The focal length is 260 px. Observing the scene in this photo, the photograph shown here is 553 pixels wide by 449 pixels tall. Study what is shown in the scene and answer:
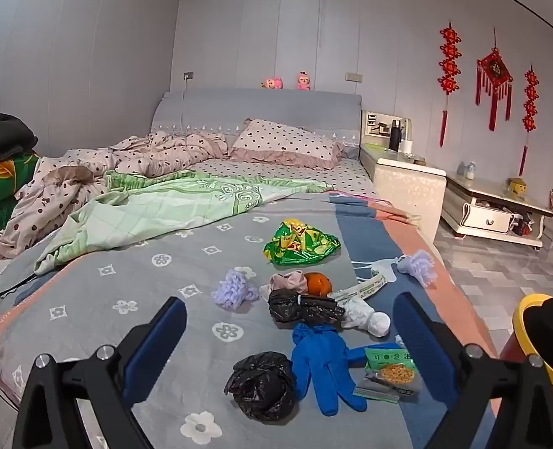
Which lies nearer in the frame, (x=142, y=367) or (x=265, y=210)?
(x=142, y=367)

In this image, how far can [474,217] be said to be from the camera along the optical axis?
1716mm

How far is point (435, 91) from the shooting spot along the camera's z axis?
6.416 ft

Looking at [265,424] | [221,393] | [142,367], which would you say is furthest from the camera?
[221,393]

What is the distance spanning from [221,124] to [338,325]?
212.8cm

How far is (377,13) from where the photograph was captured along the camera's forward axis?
175.0cm

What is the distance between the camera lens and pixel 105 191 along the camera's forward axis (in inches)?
36.35

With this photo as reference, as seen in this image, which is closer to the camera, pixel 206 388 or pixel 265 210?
pixel 206 388

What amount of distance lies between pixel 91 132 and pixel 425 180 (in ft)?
7.763

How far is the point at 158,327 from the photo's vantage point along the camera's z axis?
82 millimetres

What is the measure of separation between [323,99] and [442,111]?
1.248 meters

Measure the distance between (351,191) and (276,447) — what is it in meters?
1.146

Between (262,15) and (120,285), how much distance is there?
2.731 metres

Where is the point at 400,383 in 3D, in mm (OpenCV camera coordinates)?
(134, 174, 219)

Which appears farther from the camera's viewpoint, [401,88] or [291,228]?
[401,88]

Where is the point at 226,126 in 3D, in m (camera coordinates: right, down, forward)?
(-0.446, -0.858, 2.117)

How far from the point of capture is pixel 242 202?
0.831 metres

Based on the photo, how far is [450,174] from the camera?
209.1 centimetres

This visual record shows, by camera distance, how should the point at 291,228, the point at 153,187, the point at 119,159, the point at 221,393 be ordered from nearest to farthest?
1. the point at 221,393
2. the point at 291,228
3. the point at 153,187
4. the point at 119,159

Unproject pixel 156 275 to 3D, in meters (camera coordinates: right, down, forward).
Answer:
(-0.241, 0.101, 0.470)

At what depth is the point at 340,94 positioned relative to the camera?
2082 millimetres

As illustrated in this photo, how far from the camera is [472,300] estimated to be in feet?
3.598

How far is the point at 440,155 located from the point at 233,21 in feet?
8.404
